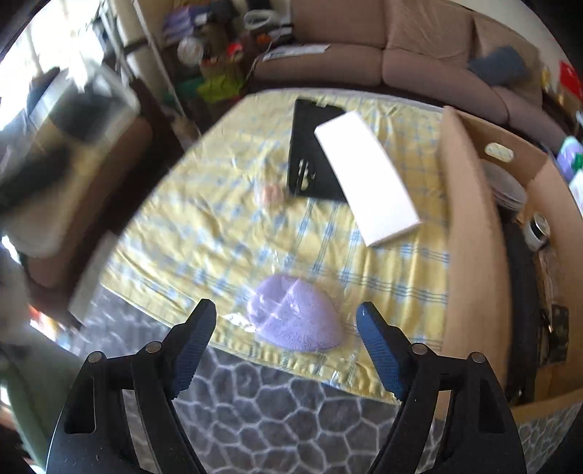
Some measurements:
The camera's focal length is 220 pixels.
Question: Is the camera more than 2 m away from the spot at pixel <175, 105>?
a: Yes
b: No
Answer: b

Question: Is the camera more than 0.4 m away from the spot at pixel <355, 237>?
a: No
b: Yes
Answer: a

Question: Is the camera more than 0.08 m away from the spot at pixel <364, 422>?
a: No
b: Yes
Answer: b

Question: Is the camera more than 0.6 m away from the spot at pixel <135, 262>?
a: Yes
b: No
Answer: b

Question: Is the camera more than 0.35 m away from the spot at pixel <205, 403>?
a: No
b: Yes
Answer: a

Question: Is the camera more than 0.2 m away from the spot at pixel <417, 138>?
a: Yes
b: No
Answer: a

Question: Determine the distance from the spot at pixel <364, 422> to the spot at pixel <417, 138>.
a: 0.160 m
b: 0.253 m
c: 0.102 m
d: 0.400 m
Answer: d

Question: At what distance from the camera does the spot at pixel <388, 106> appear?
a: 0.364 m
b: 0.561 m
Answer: a

